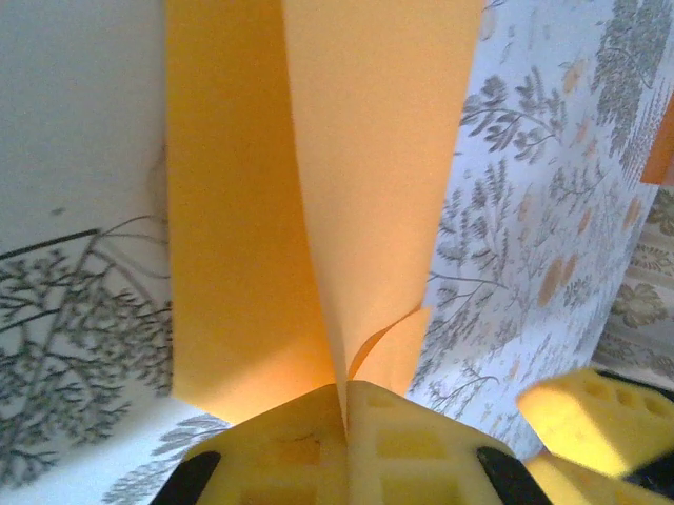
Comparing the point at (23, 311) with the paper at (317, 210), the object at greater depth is the paper at (317, 210).
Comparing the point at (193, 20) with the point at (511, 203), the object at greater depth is the point at (511, 203).
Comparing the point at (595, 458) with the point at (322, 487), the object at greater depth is the point at (595, 458).
